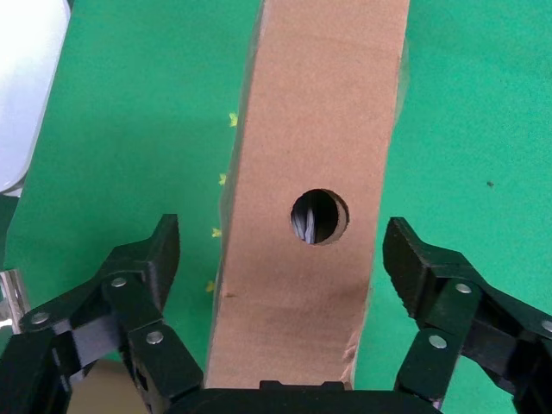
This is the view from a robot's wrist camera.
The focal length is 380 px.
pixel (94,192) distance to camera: 37.4 centimeters
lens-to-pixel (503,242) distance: 38.5 centimeters
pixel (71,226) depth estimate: 37.1 centimeters
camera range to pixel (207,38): 38.4 centimeters
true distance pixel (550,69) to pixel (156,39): 40.5 centimeters
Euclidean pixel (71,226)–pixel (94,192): 4.1 centimeters
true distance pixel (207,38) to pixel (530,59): 33.2 centimeters
